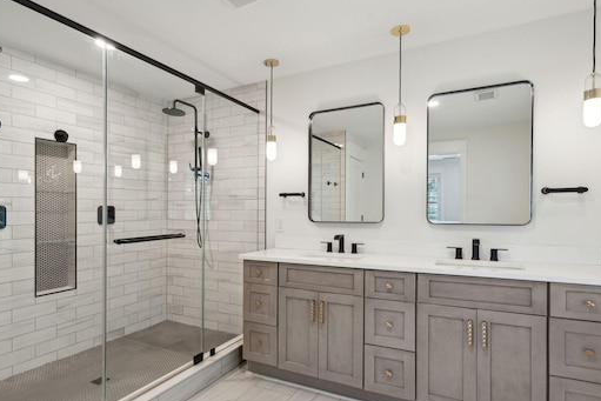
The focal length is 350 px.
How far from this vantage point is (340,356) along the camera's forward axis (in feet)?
7.71

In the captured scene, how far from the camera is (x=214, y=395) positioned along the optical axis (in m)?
2.42

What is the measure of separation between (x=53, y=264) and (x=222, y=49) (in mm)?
1934

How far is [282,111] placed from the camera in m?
3.29

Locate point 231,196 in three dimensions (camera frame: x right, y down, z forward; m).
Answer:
(-0.64, -0.03, 3.16)

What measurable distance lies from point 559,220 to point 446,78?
48.9 inches

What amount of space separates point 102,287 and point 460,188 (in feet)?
8.29

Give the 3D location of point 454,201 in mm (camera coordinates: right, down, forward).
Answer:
(1121, 10, 2599)

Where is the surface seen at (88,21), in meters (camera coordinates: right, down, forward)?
(-1.41, -1.19, 2.28)

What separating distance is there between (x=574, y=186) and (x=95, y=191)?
3.00 meters

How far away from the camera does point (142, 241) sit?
2386 millimetres

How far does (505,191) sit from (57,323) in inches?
118

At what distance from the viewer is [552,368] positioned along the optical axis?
1.86 meters

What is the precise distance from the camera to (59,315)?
2.02 meters

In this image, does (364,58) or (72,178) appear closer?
(72,178)

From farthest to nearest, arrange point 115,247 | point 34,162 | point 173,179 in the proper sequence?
1. point 173,179
2. point 115,247
3. point 34,162

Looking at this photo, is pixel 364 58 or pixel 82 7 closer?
pixel 82 7

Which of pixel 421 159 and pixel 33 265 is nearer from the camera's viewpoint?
pixel 33 265

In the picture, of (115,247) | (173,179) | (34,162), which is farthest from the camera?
(173,179)

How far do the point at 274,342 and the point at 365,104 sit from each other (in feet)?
6.68

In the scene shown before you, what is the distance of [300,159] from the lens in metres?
3.19

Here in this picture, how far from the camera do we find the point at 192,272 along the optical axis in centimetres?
280

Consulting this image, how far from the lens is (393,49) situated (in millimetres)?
2781
